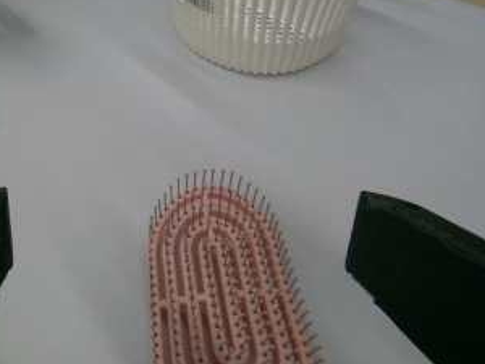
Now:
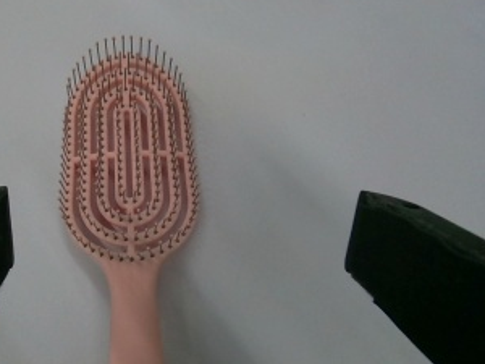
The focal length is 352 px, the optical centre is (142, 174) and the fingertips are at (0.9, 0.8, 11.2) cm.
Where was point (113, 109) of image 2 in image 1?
[198, 244]
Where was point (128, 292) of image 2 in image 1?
out of view
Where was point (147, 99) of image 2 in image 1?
[233, 231]
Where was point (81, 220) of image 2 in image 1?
out of view
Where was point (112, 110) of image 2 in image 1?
[197, 246]
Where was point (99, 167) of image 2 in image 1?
[190, 312]
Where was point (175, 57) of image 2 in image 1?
[261, 188]
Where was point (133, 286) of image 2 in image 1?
out of view
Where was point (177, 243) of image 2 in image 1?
out of view
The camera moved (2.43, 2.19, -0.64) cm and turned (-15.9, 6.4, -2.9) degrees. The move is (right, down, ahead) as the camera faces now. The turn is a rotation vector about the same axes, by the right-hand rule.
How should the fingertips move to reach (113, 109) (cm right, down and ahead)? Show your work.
In image 1: (198, 244)
Lens distortion: small
Without the rotation = (198, 244) rotated by (15.9, -6.4, 2.9) degrees = (156, 147)
Disparity in x = 156 - 113 = 43 px
Pixels from centre = 156 - 142 = 14 px
Depth = (focal length * move right - pixels from centre * move ahead) / disparity = (352 * 2.43 - 14 * (-0.64)) / 43 = (855.36 - (-8.96)) / 43 = 864.32 / 43 = 20.1 cm
Right of the camera = (x - centre x) * depth / focal length = (113 - 142) * 20.1 / 352 = -1.7 cm
Down from the camera = (y - centre y) * depth / focal length = (109 - 174) * 20.1 / 352 = -3.7 cm
From the fingertips = (right, down, depth) - fingertips = (-1.7, -3.7, 20.1) - (0.9, 0.8, 11.2) = (-2.6, -4.5, 8.9) cm
Would the fingertips close on that exact spot? no
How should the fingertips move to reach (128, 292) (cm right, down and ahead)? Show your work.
In image 1: out of view, so can't triangulate
Depth: about 15.6 cm
Right of the camera = (x - centre x) * depth / focal length = (128 - 142) * 15.6 / 352 = -0.6 cm
Down from the camera = (y - centre y) * depth / focal length = (292 - 174) * 15.6 / 352 = 5.2 cm
From the fingertips = (right, down, depth) - fingertips = (-0.6, 5.2, 15.6) - (0.9, 0.8, 11.2) = (-1.5, 4.4, 4.4) cm
Would the fingertips close on that exact spot? no
